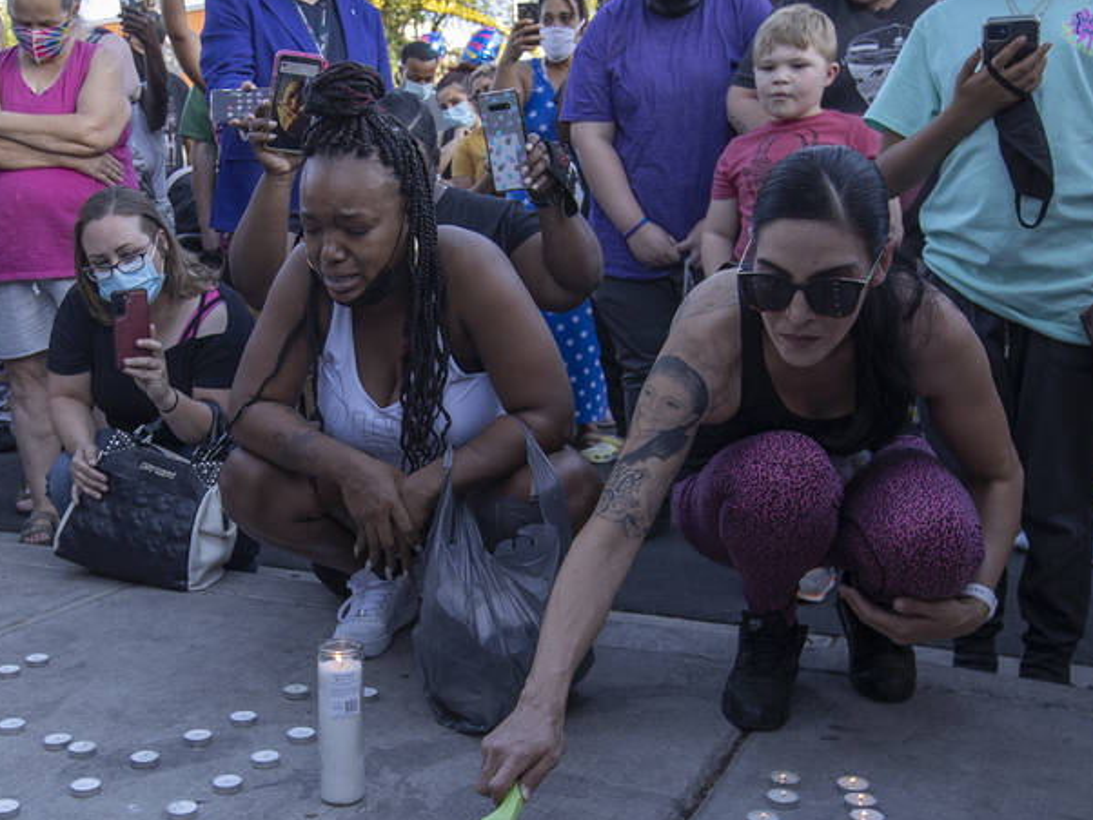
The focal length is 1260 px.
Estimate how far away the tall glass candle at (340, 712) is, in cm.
244.3
